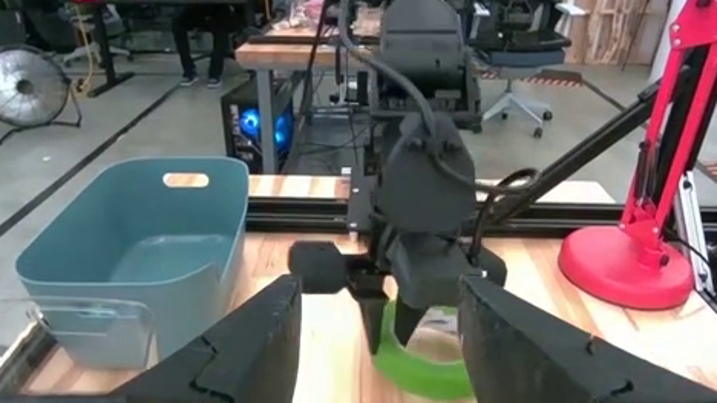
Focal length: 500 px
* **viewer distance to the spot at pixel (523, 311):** 0.09 m
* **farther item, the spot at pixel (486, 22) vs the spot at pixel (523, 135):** the spot at pixel (523, 135)
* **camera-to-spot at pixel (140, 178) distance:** 0.64 m
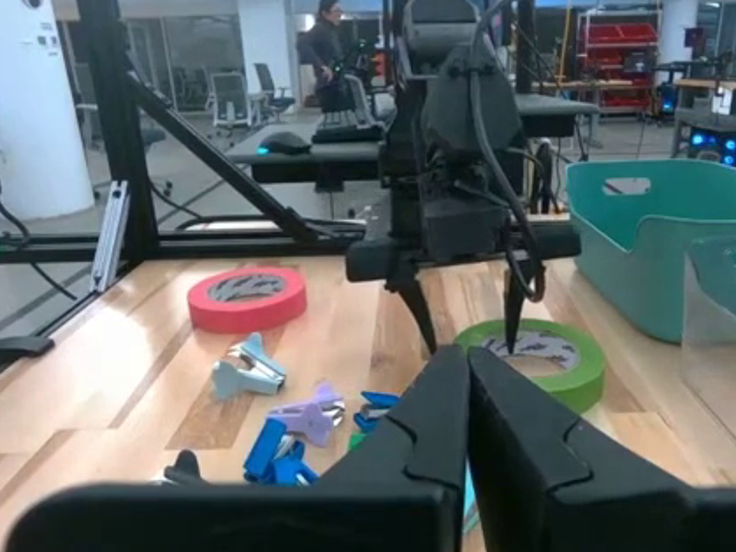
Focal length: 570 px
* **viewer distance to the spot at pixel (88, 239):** 0.78 m
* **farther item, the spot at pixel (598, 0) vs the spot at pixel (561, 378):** the spot at pixel (598, 0)
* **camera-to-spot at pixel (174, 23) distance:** 4.21 m
